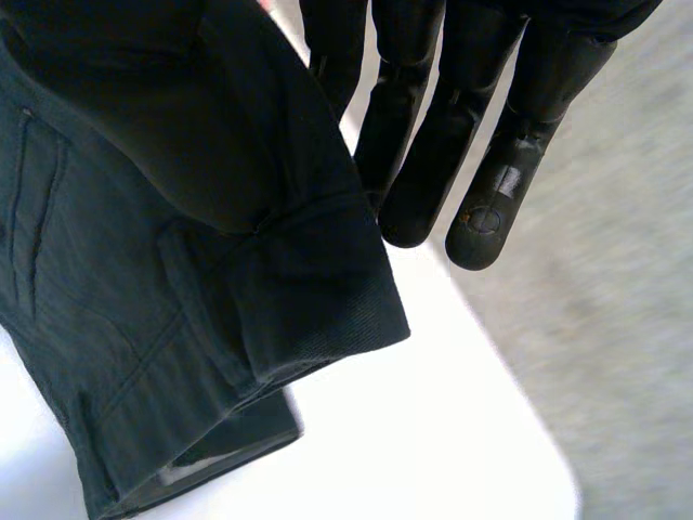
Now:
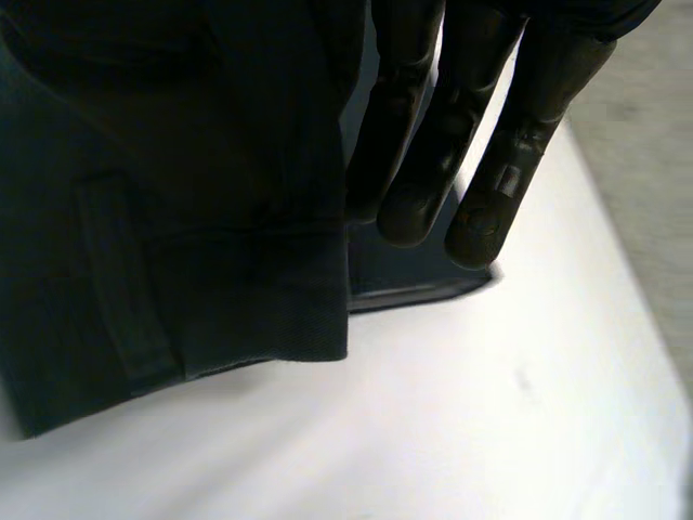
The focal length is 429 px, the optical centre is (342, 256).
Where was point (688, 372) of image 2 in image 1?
[562, 443]
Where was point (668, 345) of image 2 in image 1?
[543, 421]
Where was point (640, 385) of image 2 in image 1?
[514, 466]
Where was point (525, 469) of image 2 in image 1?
out of view
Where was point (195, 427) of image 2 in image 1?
out of view
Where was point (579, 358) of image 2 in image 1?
[446, 455]
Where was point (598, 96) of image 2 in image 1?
[448, 225]
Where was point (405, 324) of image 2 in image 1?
[268, 464]
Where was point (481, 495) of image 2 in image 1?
out of view
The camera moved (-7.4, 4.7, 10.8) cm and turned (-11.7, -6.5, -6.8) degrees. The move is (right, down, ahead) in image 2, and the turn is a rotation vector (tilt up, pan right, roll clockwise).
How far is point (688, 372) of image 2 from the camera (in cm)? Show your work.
In image 1: (562, 443)
Lens distortion: small
With the camera's turn undone = (562, 443) rotated by (11.7, 6.5, 6.8) degrees = (589, 381)
Disparity in x = 589 - 688 = -99 px
Pixels from centre = 589 - 342 = 247 px
Depth = (focal length * move right - pixels from centre * move ahead) / disparity = (429 * (-7.4) - 247 * 10.8) / (-99) = (-3174.6 - 2667.6) / (-99) = -5842.2 / (-99) = 59.0 cm
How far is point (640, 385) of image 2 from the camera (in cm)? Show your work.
In image 1: (514, 466)
Lens distortion: small
With the camera's turn undone = (514, 466) rotated by (11.7, 6.5, 6.8) degrees = (536, 394)
Disparity in x = 536 - 640 = -104 px
Pixels from centre = 536 - 342 = 194 px
Depth = (focal length * move right - pixels from centre * move ahead) / disparity = (429 * (-7.4) - 194 * 10.8) / (-104) = (-3174.6 - 2095.2) / (-104) = -5269.8 / (-104) = 50.7 cm
